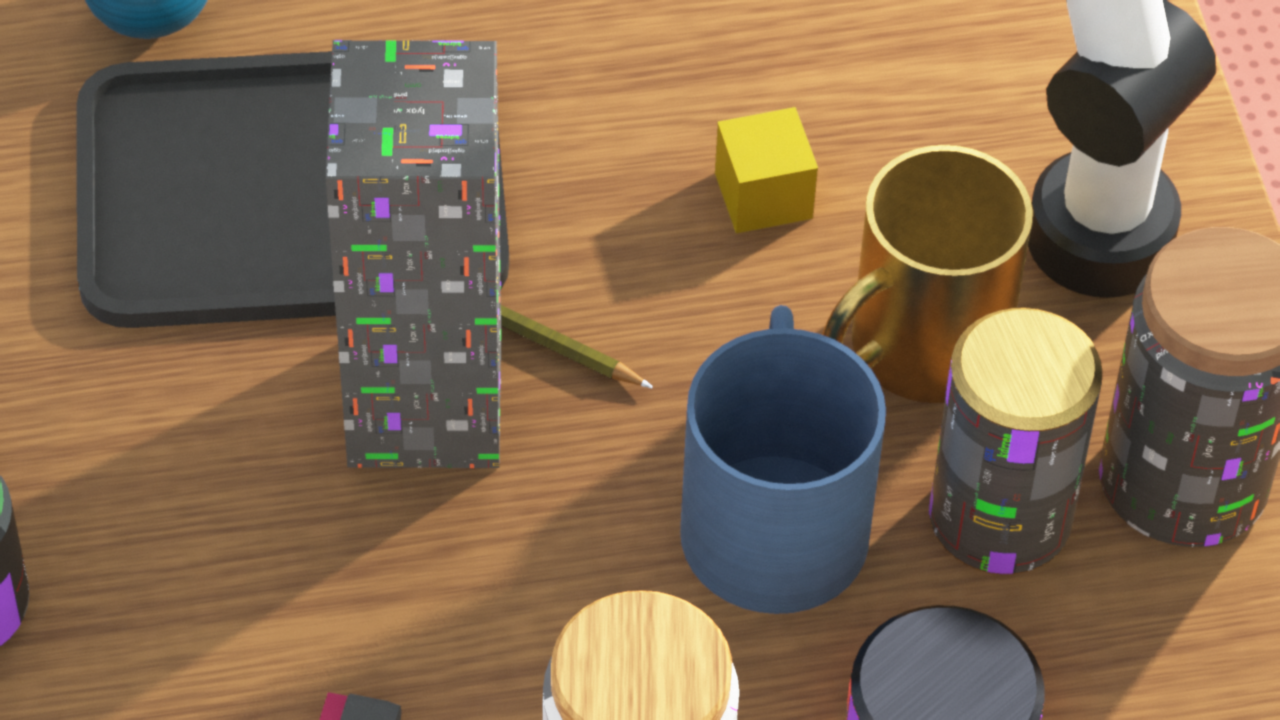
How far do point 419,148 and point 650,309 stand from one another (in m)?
0.250

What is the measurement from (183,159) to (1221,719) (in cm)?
57.5

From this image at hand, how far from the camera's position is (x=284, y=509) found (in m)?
1.697

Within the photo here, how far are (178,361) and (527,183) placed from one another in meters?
0.197

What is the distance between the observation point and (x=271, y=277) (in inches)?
69.79

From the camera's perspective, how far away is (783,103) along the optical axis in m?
1.848

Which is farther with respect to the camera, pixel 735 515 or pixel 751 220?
pixel 751 220

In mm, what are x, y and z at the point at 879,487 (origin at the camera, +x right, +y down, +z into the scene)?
(111, 59, 1711)

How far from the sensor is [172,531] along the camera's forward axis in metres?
1.689

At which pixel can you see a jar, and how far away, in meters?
(1198, 391), 1.595 meters

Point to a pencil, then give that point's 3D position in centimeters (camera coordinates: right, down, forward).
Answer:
(569, 347), at (-3.3, -0.6, 174.4)

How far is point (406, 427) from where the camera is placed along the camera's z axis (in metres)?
1.685

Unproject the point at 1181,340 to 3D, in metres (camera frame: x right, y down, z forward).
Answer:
(0.232, -0.008, 1.583)

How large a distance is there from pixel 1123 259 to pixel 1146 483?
0.137 meters

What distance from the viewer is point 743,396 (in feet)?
5.482

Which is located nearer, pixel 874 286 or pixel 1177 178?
pixel 874 286

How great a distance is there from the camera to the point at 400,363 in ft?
5.399

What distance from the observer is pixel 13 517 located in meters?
1.610

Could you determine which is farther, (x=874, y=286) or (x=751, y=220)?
(x=751, y=220)
